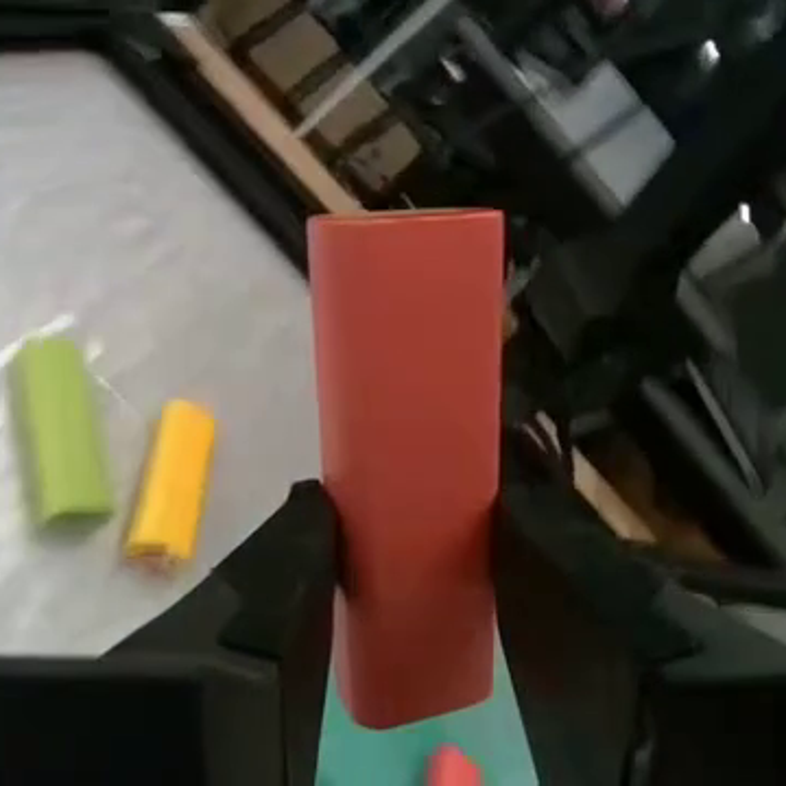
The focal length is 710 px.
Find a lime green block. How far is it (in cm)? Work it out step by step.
Location: (68, 487)
Edge pixels: (18, 435), (98, 423)
Size in pixels = √((98 − 18)² + (435 − 423)²) = 81 px
True size ≈ 2.9 cm
Distance from the camera = focal length × true size / size in pixels = 710 × 2.9 / 81 = 25.4 cm
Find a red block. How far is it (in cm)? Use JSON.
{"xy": [402, 265], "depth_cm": 8.6}
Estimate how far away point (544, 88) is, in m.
0.732
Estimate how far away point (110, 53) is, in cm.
45.7
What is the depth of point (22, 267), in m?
0.308
